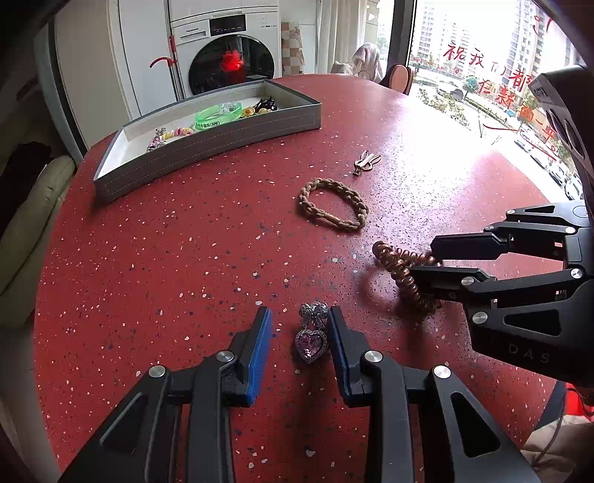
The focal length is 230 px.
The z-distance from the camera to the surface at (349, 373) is 71 mm.
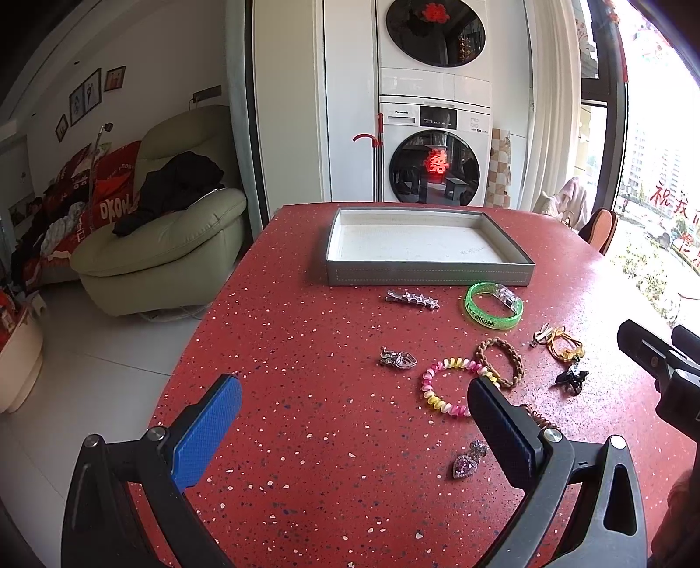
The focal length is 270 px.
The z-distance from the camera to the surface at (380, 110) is 1065 mm.
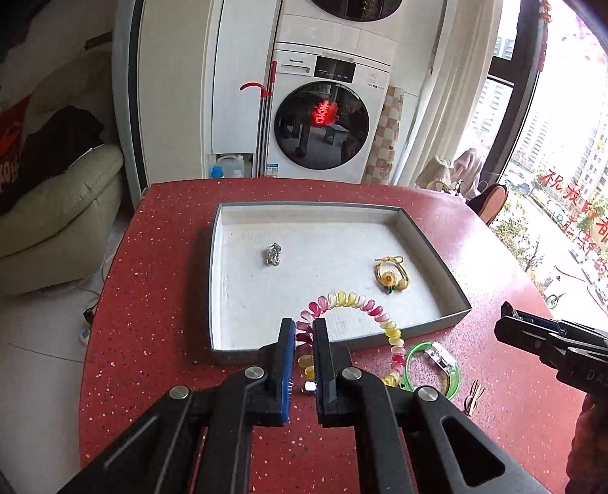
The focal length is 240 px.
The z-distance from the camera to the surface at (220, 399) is 58 mm.
